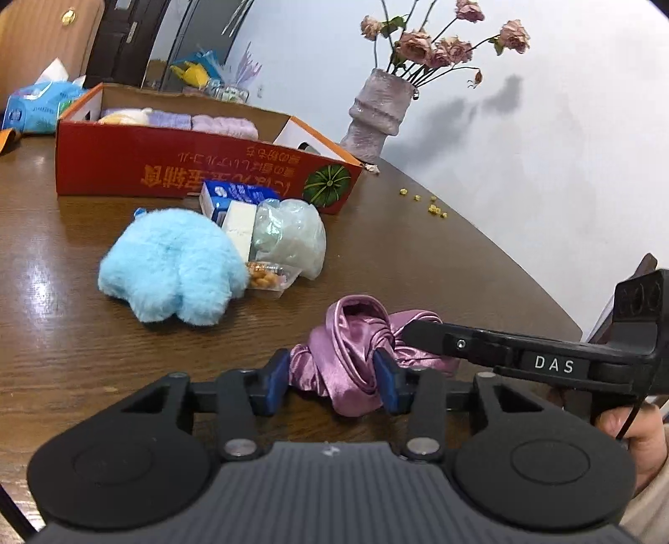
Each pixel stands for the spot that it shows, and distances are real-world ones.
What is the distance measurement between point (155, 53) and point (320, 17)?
3.409 meters

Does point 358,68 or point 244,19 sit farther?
point 244,19

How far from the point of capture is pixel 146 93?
33.3cm

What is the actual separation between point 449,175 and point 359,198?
44.3 cm

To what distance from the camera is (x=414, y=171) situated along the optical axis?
2.898ft

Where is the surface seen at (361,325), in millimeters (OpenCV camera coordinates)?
(15, 24, 166)

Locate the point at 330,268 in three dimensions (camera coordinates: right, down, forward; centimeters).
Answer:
(-0.3, -1.0, 28.2)

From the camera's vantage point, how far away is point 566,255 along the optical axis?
0.560 meters

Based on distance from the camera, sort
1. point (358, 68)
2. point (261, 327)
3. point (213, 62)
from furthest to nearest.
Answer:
point (213, 62), point (358, 68), point (261, 327)

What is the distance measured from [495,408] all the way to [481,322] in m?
0.290

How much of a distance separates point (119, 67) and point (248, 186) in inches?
186.01

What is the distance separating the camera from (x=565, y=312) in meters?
0.558

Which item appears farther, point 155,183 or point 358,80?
point 358,80

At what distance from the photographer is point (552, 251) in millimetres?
588

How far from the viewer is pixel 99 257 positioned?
0.170 meters

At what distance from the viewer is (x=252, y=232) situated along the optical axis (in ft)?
0.719

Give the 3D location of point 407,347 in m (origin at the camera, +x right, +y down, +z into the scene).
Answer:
(0.043, 0.039, 0.174)

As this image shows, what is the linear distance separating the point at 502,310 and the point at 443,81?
2.446 ft

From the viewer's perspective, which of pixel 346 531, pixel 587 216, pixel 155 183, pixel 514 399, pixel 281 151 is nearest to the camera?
pixel 346 531

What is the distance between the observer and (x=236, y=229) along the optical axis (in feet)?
0.708

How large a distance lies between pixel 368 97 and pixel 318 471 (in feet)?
2.572

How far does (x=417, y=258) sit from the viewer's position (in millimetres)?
392

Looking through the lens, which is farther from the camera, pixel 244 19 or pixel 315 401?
pixel 244 19
